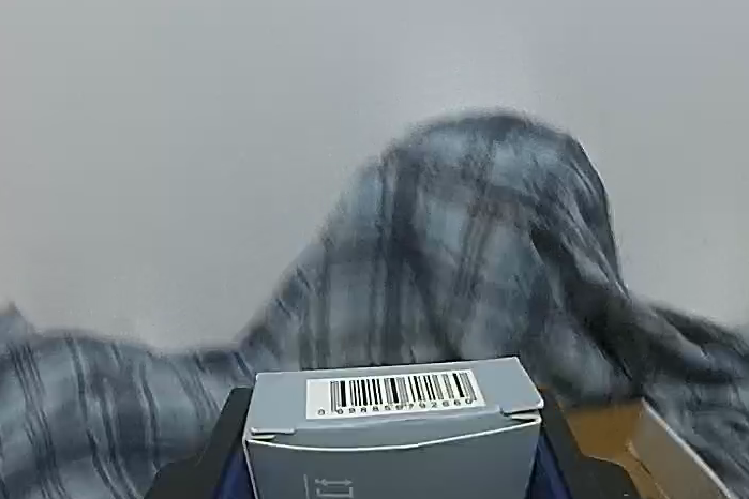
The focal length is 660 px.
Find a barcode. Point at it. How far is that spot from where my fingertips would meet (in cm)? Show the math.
Where the fingertips would meet: at (390, 406), depth ~ 13.1 cm
Barcode: at (347, 397), depth ~ 10.8 cm
Forward = object depth - fingertip depth = 10.8 - 13.1 = -2.3 cm
Right of the fingertips ~ -0.7 cm
Down from the fingertips ~ -0.8 cm
Distance = sqrt(forward**2 + right**2 + down**2) = sqrt((-2.3)**2 + (-0.7)**2 + (-0.8)**2) = 2.5 cm
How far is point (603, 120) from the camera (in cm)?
54.5
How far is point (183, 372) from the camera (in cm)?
45.3
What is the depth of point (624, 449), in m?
0.430
